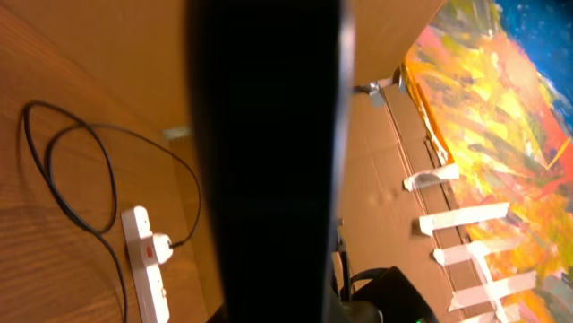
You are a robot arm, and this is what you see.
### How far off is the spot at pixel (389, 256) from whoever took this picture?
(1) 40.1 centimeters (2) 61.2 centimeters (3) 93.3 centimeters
3

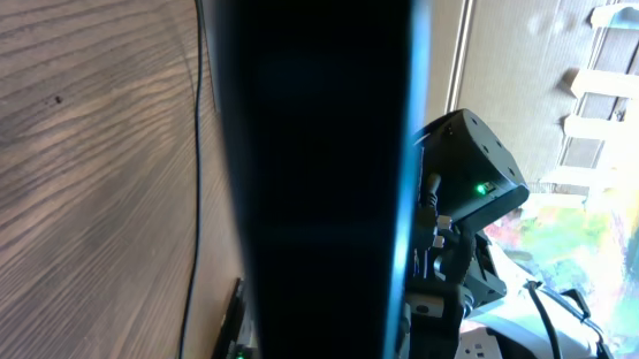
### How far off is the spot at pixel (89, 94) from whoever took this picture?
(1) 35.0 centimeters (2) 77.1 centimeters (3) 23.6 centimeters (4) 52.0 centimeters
3

